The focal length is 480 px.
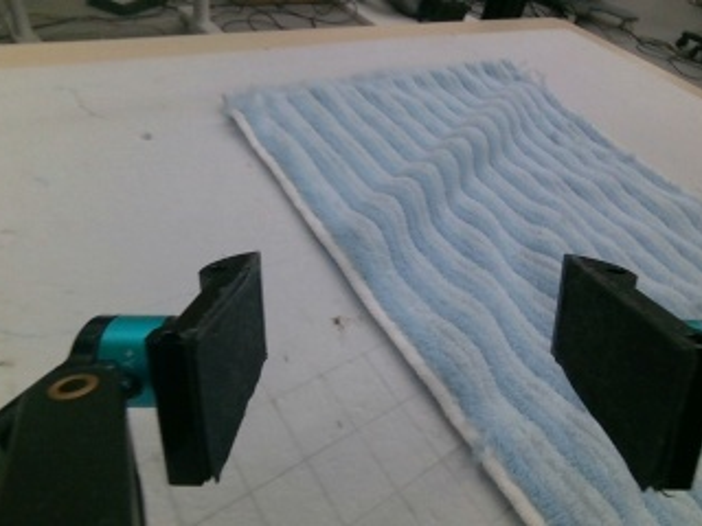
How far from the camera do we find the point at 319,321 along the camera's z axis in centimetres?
19.1

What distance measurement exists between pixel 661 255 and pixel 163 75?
32.7 cm

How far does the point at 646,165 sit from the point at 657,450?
34.7 cm

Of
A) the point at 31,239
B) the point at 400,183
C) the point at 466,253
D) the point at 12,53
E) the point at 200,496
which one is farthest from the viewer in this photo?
the point at 12,53

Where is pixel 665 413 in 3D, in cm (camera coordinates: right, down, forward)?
(4.7, 2.2, 6.9)

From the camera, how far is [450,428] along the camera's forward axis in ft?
0.550

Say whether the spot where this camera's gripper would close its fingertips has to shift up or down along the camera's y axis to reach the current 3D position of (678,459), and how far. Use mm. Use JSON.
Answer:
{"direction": "down", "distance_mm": 23}

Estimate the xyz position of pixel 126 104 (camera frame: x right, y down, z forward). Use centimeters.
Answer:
(-13.1, -9.3, 27.8)

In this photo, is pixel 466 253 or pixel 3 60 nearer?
pixel 466 253

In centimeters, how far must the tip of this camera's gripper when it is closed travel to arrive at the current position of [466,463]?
8.1

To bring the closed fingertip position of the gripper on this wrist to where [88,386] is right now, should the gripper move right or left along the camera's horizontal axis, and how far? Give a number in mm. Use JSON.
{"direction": "left", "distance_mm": 48}

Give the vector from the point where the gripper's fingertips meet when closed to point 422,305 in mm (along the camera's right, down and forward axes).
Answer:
(18, 12, 94)

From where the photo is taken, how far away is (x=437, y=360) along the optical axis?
187 mm

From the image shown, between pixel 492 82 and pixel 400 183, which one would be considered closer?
pixel 400 183

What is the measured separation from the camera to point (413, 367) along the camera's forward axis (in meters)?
0.183

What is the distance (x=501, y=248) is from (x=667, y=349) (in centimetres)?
17.9

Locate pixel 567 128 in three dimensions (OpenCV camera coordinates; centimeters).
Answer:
(17.2, -10.8, 37.3)

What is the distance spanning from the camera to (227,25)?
1.887 m

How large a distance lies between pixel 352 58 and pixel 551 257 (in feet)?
0.783

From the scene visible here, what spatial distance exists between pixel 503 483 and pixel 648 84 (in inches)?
19.59

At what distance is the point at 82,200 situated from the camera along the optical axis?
21.6 cm

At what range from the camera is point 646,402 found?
7.4 centimetres

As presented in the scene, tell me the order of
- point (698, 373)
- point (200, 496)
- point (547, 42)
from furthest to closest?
point (547, 42) → point (200, 496) → point (698, 373)

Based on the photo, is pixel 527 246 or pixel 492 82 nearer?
pixel 527 246

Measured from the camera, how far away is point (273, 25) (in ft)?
6.493

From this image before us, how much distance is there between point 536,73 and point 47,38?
5.552 ft

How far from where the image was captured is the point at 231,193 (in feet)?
0.781
